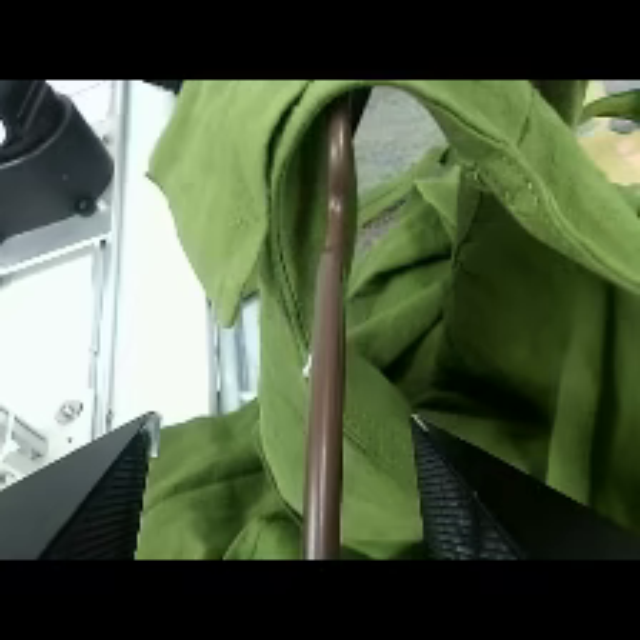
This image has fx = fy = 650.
[request] camera distance: pixel column 87, row 261 less than pixel column 244, row 392? (yes/no)
[reply] No.
